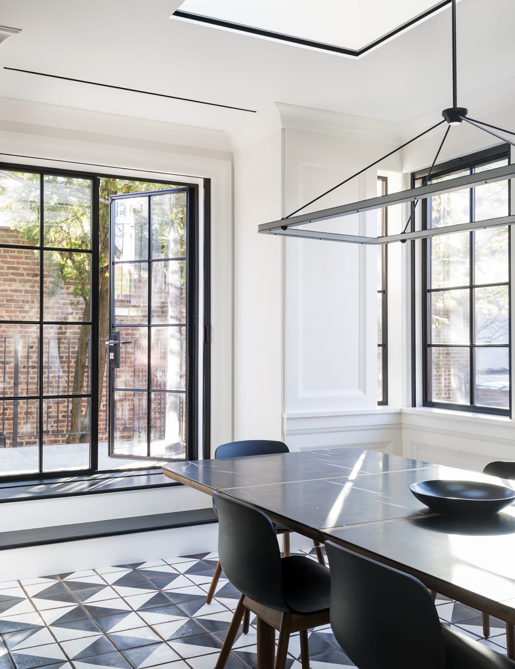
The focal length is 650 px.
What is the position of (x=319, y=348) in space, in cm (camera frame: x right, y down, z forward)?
(44, 10, 460)

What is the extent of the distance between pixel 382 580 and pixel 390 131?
3.97 metres

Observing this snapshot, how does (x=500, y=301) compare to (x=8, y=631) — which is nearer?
(x=8, y=631)

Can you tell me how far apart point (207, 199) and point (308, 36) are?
176 centimetres

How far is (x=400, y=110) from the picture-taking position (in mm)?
4525

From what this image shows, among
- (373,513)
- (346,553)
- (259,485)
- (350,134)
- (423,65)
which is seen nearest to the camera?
(346,553)

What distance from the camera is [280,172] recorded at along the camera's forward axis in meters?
4.47

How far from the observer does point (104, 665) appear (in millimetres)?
2854

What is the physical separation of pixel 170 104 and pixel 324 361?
81.0 inches

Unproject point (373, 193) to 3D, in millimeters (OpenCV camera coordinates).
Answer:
(857, -1044, 4829)

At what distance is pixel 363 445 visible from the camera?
4757mm

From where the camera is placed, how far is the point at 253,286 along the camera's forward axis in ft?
15.7

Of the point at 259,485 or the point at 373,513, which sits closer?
the point at 373,513

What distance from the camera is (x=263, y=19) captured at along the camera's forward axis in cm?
338

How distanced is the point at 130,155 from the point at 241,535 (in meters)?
3.27

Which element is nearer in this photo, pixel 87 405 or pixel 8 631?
pixel 8 631

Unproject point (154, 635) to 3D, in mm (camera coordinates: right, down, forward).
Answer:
(-503, 1479, 3167)

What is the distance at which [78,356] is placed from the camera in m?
4.79

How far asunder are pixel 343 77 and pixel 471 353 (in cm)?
200

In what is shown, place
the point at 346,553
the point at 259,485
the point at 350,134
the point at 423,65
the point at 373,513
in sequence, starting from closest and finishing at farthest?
1. the point at 346,553
2. the point at 373,513
3. the point at 259,485
4. the point at 423,65
5. the point at 350,134

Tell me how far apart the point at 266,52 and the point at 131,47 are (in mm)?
734

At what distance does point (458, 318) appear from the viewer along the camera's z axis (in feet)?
15.1

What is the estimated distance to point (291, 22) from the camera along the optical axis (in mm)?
3446
